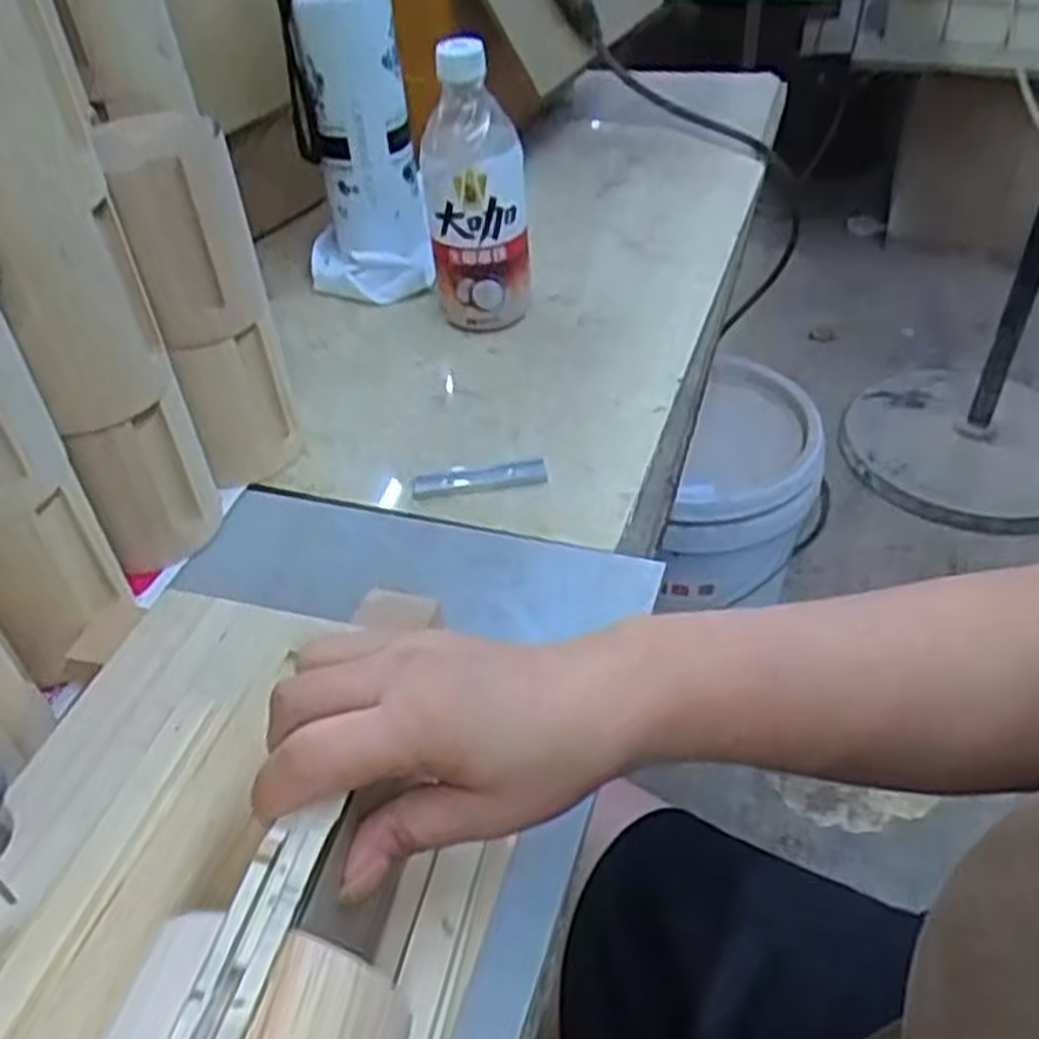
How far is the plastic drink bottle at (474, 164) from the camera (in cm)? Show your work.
Endpoints: (461, 33), (480, 332)
Physical size ~ 20.1 cm
Size in the image = sqrt((480 - 461)**2 + (332 - 33)**2) = 300 px
Focal length ~ 950 px
Depth = focal length * physical size / size in the image = 950 * 20.1 / 300 = 63.6 cm
